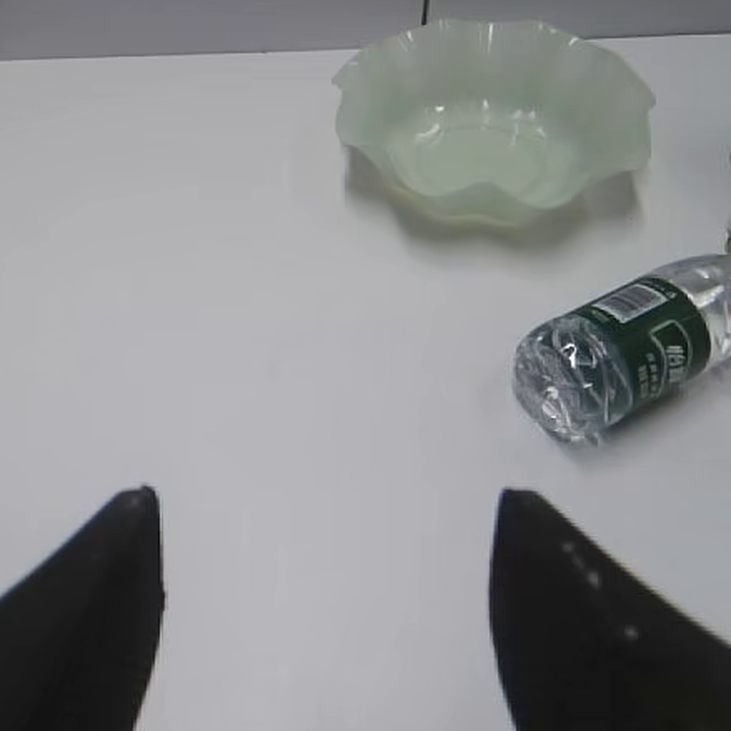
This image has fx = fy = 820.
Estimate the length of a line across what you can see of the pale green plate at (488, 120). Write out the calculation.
Real span ~ 20.0 cm
Edges: (337, 120), (649, 126)
Span in pixels = sqrt((649 - 337)**2 + (126 - 120)**2) = 312 px
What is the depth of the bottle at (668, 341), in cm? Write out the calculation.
Real span ~ 5.5 cm
Edges: (631, 281), (690, 377)
Span in pixels = sqrt((690 - 631)**2 + (377 - 281)**2) = 113 px
Depth = focal length * real span / span in pixels = 820 * 5.5 / 113 = 39.9 cm
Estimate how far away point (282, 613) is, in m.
0.365
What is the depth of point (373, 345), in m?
0.472
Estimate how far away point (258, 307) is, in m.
0.495
